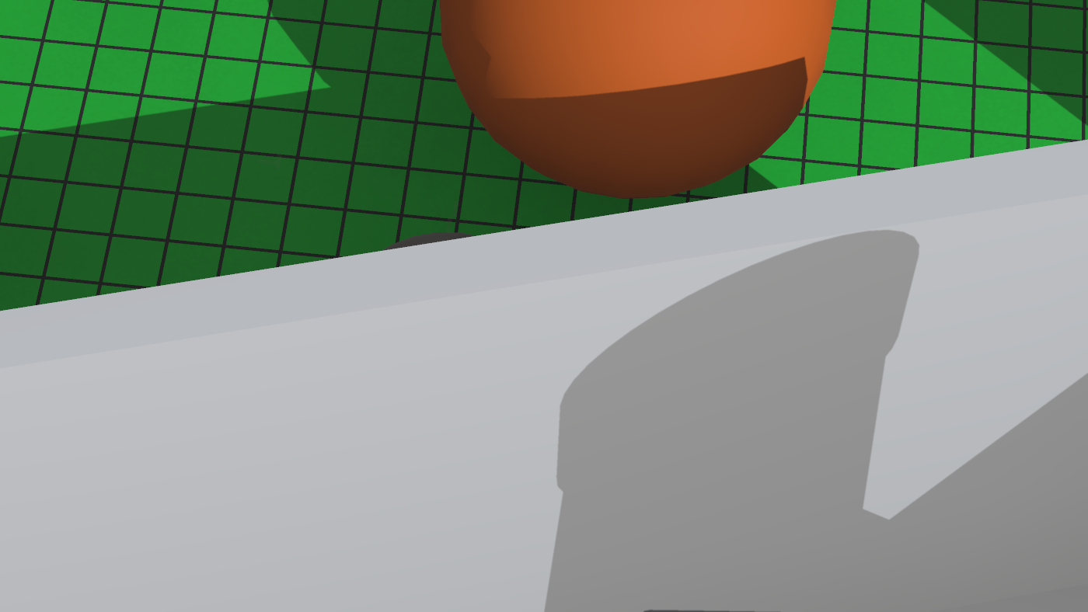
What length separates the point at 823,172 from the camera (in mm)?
480

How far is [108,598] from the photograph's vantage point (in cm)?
37.5

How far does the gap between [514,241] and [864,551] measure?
104 millimetres

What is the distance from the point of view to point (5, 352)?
0.32 m

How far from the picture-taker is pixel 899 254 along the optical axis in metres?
0.34

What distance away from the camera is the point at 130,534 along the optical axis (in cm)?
36.1

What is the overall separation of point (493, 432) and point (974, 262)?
64 mm

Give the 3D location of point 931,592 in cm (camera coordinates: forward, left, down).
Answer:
(42.9, -5.9, 4.4)

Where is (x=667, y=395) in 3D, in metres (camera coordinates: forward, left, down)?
(0.357, -0.016, 0.011)

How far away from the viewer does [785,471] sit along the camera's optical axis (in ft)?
1.26

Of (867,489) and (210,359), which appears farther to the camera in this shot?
(867,489)

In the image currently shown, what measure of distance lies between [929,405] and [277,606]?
9.3 centimetres

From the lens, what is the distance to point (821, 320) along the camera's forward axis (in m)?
0.35

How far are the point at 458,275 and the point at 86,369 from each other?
4.4cm

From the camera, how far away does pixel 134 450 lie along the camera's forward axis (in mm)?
342

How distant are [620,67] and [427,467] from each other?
0.09m

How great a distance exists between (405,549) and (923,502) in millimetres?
75

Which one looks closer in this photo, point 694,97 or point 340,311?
point 340,311

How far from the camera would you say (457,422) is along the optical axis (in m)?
0.35

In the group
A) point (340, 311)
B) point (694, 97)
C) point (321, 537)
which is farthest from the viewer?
point (694, 97)

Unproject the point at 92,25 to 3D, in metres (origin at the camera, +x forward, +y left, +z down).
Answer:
(0.493, 0.079, -0.049)

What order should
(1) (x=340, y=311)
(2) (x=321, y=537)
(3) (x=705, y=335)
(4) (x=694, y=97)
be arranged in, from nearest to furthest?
(1) (x=340, y=311) → (3) (x=705, y=335) → (2) (x=321, y=537) → (4) (x=694, y=97)

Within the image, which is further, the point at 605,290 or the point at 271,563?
the point at 271,563
